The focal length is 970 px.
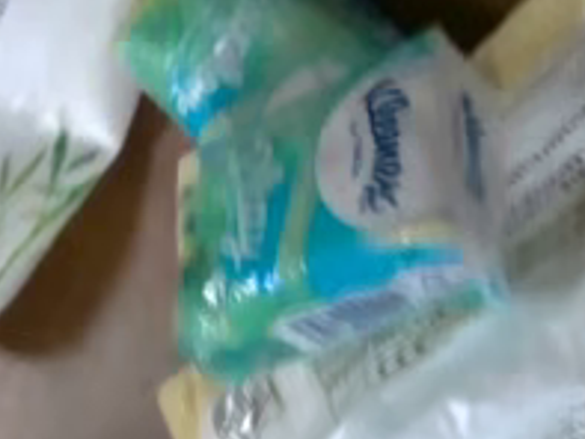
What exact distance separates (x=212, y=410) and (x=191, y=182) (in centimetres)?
6.0

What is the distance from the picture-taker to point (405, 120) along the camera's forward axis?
7.09 inches

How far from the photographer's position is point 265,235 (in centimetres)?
18.8

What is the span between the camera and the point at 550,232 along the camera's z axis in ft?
0.637

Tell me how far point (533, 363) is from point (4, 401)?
20.5 cm

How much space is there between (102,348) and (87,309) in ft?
0.043

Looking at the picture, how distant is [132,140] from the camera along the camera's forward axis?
11.50 inches

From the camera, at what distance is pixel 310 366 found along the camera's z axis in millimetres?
217

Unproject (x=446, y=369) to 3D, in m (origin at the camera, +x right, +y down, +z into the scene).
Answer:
(0.030, 0.029, 0.191)

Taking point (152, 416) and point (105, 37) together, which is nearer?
point (105, 37)

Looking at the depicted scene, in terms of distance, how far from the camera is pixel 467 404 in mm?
186

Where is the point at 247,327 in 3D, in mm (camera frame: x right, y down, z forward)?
(-9, 21, 194)

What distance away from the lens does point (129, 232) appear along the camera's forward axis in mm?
294

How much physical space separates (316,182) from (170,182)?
0.108m

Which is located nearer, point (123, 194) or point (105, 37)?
point (105, 37)

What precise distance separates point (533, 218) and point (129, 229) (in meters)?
0.138

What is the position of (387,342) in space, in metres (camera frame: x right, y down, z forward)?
(0.020, 0.025, 0.204)

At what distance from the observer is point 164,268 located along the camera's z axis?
0.943ft

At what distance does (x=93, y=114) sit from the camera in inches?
10.98

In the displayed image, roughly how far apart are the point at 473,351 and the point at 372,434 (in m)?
0.028
